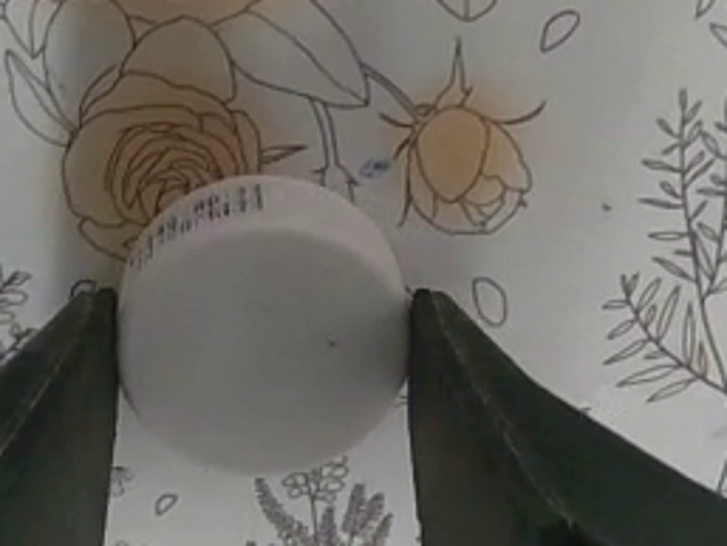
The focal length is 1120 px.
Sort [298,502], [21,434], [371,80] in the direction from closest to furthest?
1. [21,434]
2. [371,80]
3. [298,502]

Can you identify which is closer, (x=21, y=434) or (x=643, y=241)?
(x=21, y=434)

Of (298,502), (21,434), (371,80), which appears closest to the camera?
(21,434)

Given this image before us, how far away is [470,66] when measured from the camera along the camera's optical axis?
142 mm

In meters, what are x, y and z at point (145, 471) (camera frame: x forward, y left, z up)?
(0.108, 0.021, -0.019)

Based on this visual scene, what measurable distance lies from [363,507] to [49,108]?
7.7cm

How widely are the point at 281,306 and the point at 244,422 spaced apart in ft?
0.06

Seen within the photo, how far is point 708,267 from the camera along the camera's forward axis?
0.16 m

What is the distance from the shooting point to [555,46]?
14.3cm

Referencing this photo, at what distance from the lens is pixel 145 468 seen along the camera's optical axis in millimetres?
108

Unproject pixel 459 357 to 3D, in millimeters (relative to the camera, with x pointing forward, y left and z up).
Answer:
(118, -10, -9)

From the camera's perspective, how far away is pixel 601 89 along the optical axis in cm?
14.6

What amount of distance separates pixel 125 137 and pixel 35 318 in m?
0.03

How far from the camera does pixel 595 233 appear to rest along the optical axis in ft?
0.51

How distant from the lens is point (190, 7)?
13.3cm

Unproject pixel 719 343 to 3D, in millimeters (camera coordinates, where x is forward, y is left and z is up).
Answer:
(168, -52, -10)

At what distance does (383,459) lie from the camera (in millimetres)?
103

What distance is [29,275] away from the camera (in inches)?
5.78

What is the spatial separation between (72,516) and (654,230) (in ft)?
0.34

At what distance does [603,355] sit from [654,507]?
8.4 cm

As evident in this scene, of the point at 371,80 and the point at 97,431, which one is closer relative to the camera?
the point at 97,431
